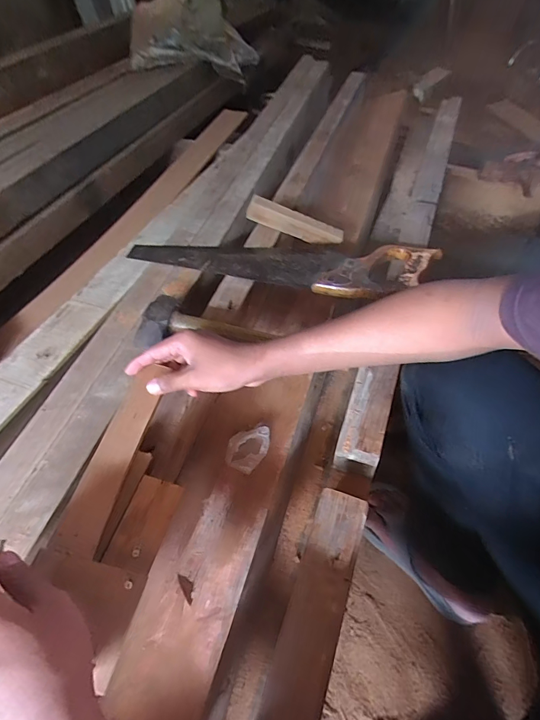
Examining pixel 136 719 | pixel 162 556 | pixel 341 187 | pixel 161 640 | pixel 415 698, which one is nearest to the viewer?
pixel 136 719

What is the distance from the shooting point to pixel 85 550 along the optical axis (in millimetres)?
351

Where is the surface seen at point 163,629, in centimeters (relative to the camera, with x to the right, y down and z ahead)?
(-11.0, 28.0, 39.3)

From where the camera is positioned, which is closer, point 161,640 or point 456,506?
point 161,640

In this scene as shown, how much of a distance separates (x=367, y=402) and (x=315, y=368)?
9.0cm

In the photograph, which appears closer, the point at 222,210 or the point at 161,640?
the point at 161,640

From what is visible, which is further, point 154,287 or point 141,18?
point 141,18

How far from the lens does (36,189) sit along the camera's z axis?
86.0 cm

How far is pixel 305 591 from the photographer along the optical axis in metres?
0.358

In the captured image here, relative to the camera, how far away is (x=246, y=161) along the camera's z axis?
2.770 feet

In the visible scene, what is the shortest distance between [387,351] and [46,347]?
642 mm

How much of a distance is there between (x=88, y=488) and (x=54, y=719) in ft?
0.596

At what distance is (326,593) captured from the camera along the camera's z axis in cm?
35.5

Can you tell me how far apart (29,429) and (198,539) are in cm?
25.4

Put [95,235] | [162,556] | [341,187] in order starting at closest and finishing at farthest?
[162,556] → [341,187] → [95,235]

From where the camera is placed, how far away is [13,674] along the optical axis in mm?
239

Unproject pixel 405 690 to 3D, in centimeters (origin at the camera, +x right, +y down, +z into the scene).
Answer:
(21.9, 53.4, 61.2)

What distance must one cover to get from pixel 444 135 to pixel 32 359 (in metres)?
1.059

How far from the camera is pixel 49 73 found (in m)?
1.063

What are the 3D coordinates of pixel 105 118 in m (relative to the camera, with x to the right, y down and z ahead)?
(-0.478, -0.702, 1.098)

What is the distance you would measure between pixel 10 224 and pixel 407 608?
1.116m

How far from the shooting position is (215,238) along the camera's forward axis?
0.697 meters

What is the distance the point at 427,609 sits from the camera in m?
0.678
